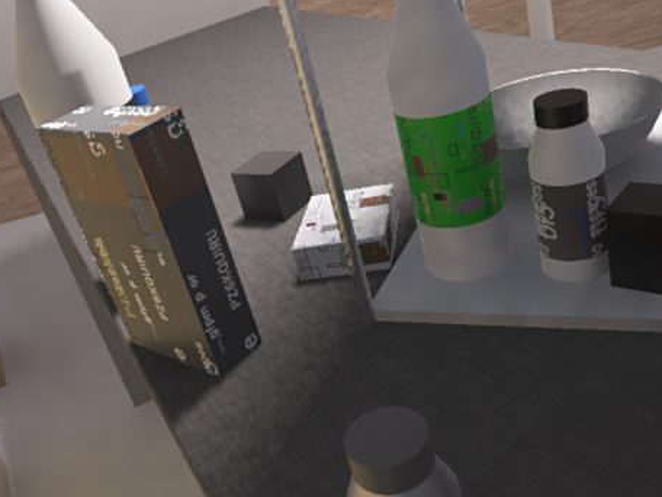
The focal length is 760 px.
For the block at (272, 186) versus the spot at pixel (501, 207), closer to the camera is the spot at pixel (501, 207).
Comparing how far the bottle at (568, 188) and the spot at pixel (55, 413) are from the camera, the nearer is the bottle at (568, 188).
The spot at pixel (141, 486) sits 65.1 inches from the camera.
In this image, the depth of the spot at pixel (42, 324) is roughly 96.5 inches.
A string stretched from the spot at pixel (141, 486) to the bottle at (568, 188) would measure 56.9 inches.
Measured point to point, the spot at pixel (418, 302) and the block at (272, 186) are 8.5 inches apart.
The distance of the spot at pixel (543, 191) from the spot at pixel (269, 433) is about 8.4 inches.
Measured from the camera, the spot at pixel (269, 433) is 16.8 inches away.
